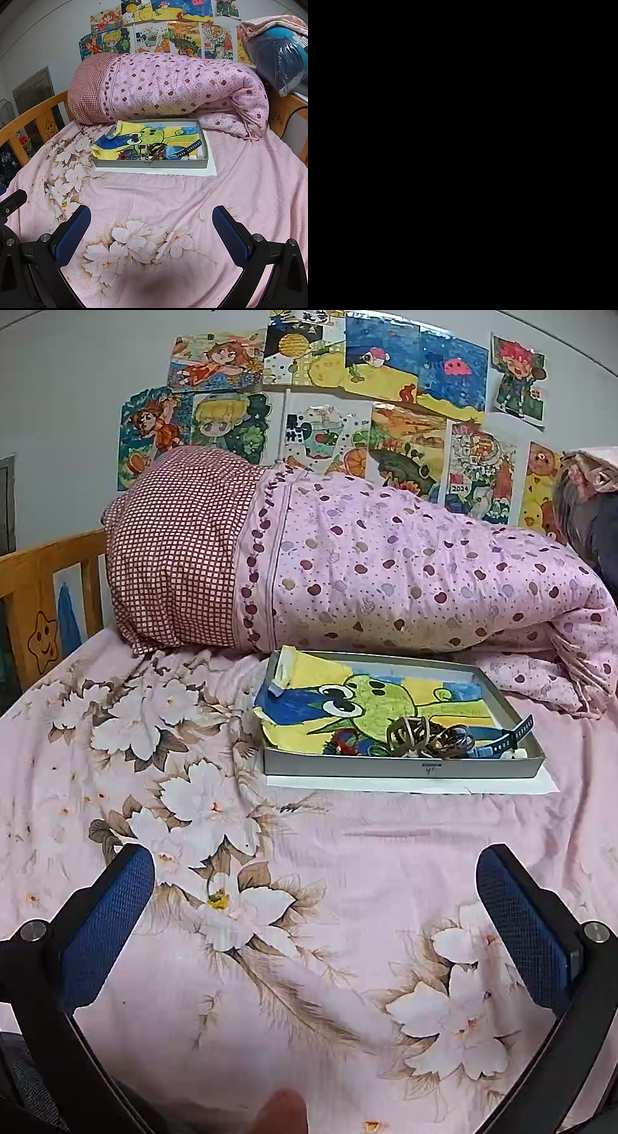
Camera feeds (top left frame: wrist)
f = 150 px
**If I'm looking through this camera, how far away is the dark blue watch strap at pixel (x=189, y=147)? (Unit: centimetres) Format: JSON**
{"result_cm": 37.4}

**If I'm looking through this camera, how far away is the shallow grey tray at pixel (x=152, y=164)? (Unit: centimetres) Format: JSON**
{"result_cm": 40.4}

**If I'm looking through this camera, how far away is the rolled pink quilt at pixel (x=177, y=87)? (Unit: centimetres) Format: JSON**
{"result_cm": 47.7}

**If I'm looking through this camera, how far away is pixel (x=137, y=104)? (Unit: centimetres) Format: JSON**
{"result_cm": 54.9}

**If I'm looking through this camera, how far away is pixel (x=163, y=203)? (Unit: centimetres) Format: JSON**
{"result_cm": 31.1}

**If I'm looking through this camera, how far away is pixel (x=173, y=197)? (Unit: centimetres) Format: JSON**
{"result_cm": 32.2}

